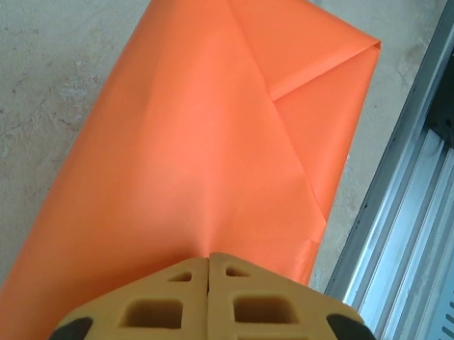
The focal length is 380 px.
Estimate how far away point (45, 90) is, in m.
0.226
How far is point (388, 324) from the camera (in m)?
0.294
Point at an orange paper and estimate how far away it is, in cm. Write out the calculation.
Pixel: (211, 145)
Edge pixels: (73, 147), (311, 266)
Span in the image = √((311 - 73)² + (266 - 147)²) = 266 px
Real span ≈ 6.8 cm
Depth = focal length × real span / span in the image = 380 × 6.8 / 266 = 9.7 cm
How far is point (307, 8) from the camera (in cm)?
10.6
